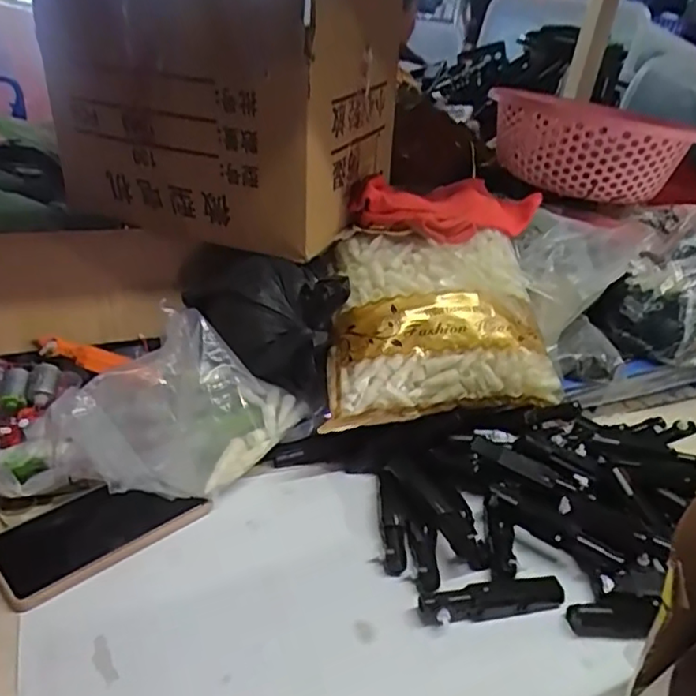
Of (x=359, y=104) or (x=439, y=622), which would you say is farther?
(x=359, y=104)

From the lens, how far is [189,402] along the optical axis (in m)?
0.562

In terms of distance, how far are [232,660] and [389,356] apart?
27.2 centimetres

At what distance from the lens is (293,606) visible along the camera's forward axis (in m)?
0.481

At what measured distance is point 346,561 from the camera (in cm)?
52.4

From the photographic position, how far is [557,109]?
77.2cm

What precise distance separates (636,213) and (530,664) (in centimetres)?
60.3

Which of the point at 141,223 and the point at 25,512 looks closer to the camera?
the point at 25,512

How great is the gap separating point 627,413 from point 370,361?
403 mm

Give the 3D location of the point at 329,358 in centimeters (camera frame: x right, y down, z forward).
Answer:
(-1.8, 1.0, 59.7)

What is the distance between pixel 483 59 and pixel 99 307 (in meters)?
1.764

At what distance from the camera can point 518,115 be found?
83.1cm

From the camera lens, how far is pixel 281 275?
579 mm

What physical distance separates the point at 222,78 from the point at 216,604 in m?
0.425

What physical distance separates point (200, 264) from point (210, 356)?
0.386ft

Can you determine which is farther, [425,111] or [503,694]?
[425,111]

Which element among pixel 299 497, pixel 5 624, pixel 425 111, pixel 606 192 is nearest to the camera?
pixel 5 624

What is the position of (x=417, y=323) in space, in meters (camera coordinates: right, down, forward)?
(0.063, -0.022, 0.570)

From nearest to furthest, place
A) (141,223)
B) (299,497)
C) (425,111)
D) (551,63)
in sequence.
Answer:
(299,497) → (141,223) → (425,111) → (551,63)

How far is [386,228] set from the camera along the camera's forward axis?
0.624m

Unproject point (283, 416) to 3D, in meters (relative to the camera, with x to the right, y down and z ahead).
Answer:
(-0.061, 0.065, 0.600)

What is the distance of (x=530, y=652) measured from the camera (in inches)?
18.41

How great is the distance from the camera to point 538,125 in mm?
800
